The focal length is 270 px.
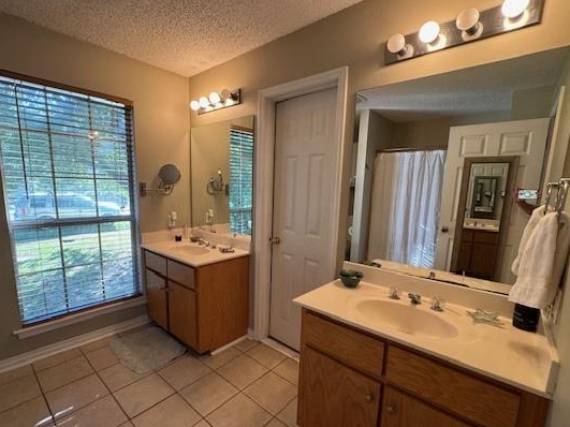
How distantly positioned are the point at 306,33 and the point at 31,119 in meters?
2.01

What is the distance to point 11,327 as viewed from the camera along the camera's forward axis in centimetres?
182

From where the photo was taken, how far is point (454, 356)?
0.96 metres

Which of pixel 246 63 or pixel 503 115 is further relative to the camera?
pixel 246 63

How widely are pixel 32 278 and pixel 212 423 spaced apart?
1729 mm

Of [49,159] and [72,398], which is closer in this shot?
[72,398]

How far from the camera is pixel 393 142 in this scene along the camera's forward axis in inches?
63.8

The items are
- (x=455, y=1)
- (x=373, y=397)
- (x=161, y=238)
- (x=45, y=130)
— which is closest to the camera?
(x=373, y=397)

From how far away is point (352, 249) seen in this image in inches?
69.8

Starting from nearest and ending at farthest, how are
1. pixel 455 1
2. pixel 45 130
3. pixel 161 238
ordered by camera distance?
pixel 455 1, pixel 45 130, pixel 161 238

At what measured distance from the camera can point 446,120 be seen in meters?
1.46

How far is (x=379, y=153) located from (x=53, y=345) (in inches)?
111

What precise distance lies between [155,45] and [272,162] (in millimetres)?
1269

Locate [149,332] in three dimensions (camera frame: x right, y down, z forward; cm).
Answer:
(-128, 112, 241)

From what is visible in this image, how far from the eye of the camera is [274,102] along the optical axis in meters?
2.24

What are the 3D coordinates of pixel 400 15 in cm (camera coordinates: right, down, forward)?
(60, -103, 154)

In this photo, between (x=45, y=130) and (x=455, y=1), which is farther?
(x=45, y=130)

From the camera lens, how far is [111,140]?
90.6 inches

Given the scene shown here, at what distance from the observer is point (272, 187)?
2.29 m

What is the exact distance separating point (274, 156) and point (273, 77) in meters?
0.57

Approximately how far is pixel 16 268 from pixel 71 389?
0.96 metres

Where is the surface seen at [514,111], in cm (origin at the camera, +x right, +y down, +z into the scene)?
(100, -44, 130)

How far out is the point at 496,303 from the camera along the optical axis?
1.31m
